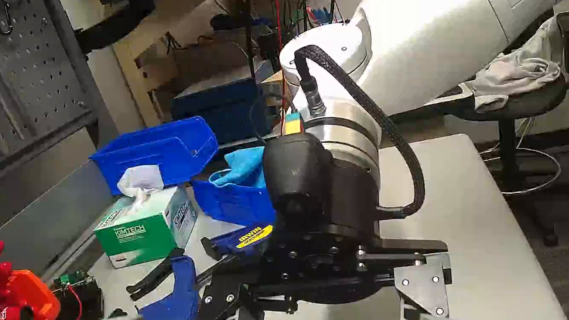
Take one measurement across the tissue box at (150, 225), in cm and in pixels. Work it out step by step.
Physical size ~ 16.2 cm
Edge pixels: (95, 237), (196, 216)
Size in pixels = sqrt((196 - 95)**2 + (237 - 216)**2) = 103 px
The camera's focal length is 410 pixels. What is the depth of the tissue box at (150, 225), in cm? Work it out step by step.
Depth = focal length * physical size / size in pixels = 410 * 16.2 / 103 = 64.5 cm
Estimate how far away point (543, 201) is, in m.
1.926
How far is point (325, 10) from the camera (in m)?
2.036
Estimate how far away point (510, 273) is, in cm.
40.9
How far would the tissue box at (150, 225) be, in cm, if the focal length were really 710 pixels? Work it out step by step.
Depth = focal length * physical size / size in pixels = 710 * 16.2 / 103 = 111.7 cm
